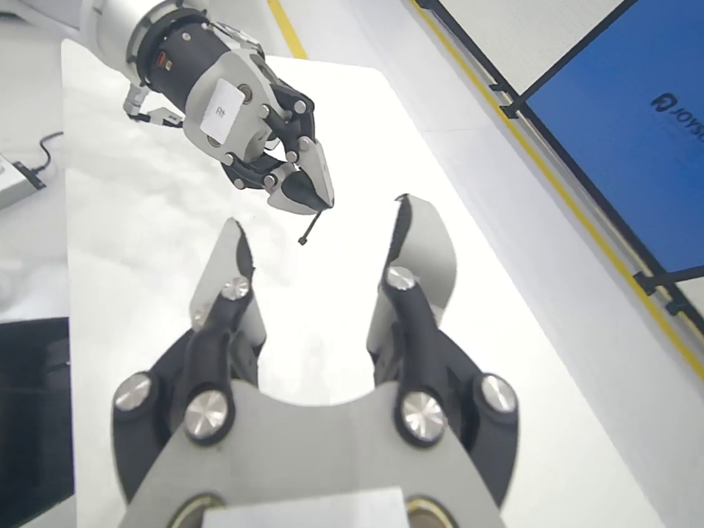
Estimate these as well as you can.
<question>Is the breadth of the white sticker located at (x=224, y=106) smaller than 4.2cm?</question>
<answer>yes</answer>
